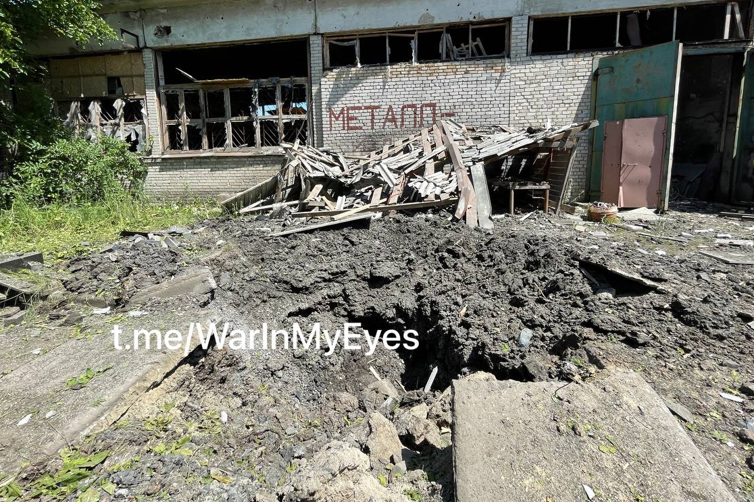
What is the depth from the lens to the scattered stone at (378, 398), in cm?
304.7
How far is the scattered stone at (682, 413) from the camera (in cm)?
208.6
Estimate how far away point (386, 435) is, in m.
2.148
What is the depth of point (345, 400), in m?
2.914
